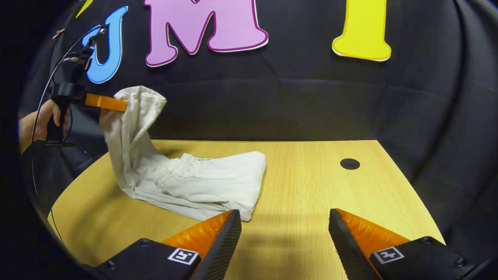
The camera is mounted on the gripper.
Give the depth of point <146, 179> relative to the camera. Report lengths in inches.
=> about 18.6 in
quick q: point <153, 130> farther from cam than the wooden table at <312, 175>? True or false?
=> true
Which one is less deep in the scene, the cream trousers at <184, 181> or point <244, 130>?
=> the cream trousers at <184, 181>
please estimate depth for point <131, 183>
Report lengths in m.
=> about 0.437 m
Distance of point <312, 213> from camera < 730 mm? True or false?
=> true
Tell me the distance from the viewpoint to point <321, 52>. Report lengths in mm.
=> about 351 mm
